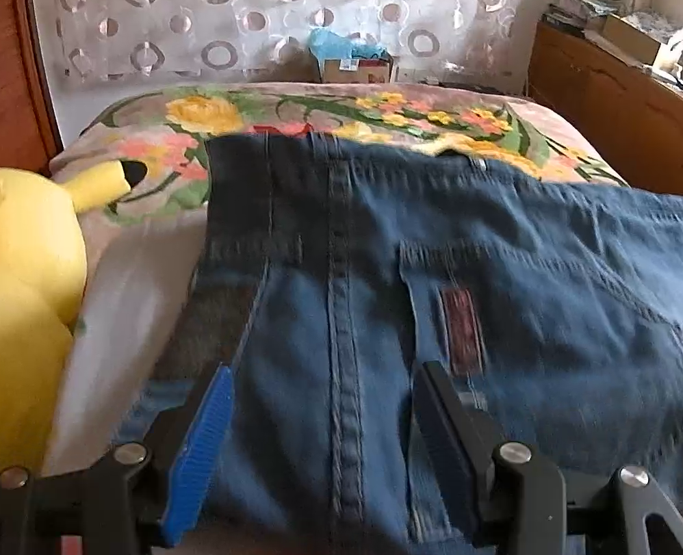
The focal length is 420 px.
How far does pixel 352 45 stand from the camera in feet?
5.25

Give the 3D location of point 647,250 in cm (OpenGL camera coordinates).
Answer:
(25.7, 2.0, -28.4)

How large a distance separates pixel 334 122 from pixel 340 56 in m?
0.77

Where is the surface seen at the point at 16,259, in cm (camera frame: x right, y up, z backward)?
(-33.3, 1.5, -33.7)

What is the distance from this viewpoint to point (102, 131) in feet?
2.79

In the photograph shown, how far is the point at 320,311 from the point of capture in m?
0.20

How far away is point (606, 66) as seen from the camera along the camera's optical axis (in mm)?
1349

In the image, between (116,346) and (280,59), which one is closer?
(116,346)

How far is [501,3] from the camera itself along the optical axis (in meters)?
1.55

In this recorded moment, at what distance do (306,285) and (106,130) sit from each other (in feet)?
2.98

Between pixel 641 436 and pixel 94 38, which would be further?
pixel 94 38

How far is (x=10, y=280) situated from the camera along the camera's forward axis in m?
0.33

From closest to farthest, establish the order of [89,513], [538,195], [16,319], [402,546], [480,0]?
[89,513], [402,546], [538,195], [16,319], [480,0]

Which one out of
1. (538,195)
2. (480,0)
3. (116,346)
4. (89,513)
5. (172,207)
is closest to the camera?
(89,513)

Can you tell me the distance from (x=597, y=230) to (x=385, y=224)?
16.3 cm

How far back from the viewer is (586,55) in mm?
1447

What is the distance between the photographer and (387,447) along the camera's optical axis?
0.484 feet

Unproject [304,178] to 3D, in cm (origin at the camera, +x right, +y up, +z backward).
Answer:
(-2.0, 5.5, -23.1)

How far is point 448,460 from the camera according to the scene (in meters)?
0.08

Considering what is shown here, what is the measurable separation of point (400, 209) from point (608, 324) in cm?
13.4

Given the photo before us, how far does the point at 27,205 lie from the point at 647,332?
55.0 cm

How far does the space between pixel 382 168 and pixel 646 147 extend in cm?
160.4

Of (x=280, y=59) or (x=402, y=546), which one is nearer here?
(x=402, y=546)
